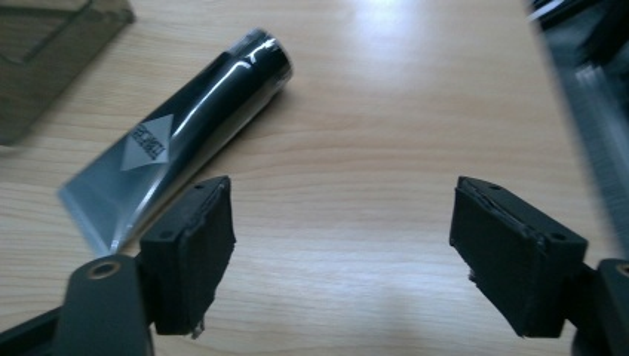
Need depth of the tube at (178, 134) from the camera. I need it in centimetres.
16.9
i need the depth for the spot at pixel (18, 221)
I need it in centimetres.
17.3
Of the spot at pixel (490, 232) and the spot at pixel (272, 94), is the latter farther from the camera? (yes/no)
yes
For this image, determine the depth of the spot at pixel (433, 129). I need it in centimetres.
19.1
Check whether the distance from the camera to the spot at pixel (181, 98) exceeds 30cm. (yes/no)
no
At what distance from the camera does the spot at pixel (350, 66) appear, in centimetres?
22.5
